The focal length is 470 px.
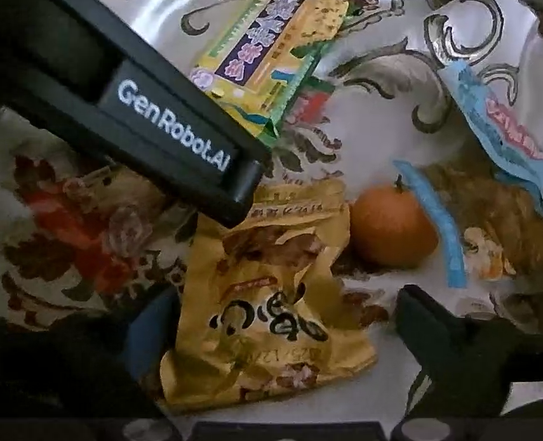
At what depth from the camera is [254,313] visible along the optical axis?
0.482ft

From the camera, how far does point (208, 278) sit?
0.16 metres

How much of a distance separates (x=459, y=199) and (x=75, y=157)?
15.8 centimetres

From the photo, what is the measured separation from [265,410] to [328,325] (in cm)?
3.3

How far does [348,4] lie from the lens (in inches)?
9.41

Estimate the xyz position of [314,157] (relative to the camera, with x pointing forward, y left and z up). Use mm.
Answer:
(217, -20, 29)

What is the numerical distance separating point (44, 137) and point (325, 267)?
13.1 cm

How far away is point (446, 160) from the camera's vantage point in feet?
0.74

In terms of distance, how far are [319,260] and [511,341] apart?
0.283 ft

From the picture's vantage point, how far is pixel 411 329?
114 mm

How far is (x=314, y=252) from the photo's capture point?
0.17 metres

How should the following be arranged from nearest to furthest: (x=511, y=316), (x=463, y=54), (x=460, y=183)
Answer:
(x=511, y=316), (x=460, y=183), (x=463, y=54)

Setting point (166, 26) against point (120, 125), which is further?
point (166, 26)

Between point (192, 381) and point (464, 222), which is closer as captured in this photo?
point (192, 381)

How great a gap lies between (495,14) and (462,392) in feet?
0.83

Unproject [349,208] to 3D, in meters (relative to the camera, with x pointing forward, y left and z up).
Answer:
(0.188, -0.031, 0.005)

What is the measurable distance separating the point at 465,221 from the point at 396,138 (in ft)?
0.26

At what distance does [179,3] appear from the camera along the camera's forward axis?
10.00 inches

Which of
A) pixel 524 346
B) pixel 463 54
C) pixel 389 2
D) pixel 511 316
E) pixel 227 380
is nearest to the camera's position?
pixel 524 346

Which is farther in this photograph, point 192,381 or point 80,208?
point 80,208

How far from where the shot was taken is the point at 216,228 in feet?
0.58

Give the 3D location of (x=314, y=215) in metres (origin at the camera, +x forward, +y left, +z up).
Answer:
(0.187, -0.017, 0.002)

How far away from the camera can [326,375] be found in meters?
0.14
